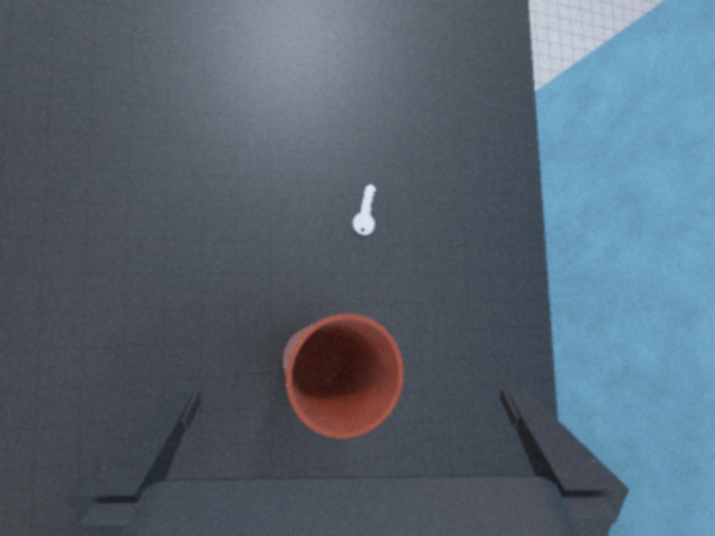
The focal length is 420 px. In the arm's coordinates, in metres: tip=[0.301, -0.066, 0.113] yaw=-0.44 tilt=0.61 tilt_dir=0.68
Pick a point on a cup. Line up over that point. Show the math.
Cup: pixel (342, 374)
Where the gripper would land if lowered straight down: (291, 355)
Gap right in the image: about 0.047 m
Gap up in the image: about -0.020 m
Image right, in the arm's axes = (cos(yaw), sin(yaw)) = (cos(-0.44), sin(-0.44)) = (0.905, -0.426)
Image up, in the arm's axes = (-sin(yaw), cos(yaw)) = (0.426, 0.905)
Move = gap right * image right + gap up * image up = 0.047 * (0.905, -0.426) + (-0.020) * (0.426, 0.905) = (0.034, -0.038) m
Goal = tip + move = (0.301, -0.066) + (0.034, -0.038) = (0.335, -0.104) m
Distance to move = sqrt(0.034^2 + (-0.038)^2) = 0.051 m
Lined up before moving (within 0.02 m)? 0.051 >= 0.02, so no
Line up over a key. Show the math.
Key: pixel (365, 214)
Where the gripper would land if lowered straight down: (291, 355)
Gap right in the image: about 0.070 m
Gap up in the image: about 0.112 m
Image right, in the arm's axes = (cos(yaw), sin(yaw)) = (cos(-0.44), sin(-0.44)) = (0.905, -0.426)
Image up, in the arm's axes = (-sin(yaw), cos(yaw)) = (0.426, 0.905)
Move = gap right * image right + gap up * image up = 0.070 * (0.905, -0.426) + 0.112 * (0.426, 0.905) = (0.111, 0.072) m
Goal = tip + move = (0.301, -0.066) + (0.111, 0.072) = (0.412, 0.006) m
Distance to move = sqrt(0.111^2 + 0.072^2) = 0.132 m
Lined up before moving (within 0.02 m)? 0.132 >= 0.02, so no
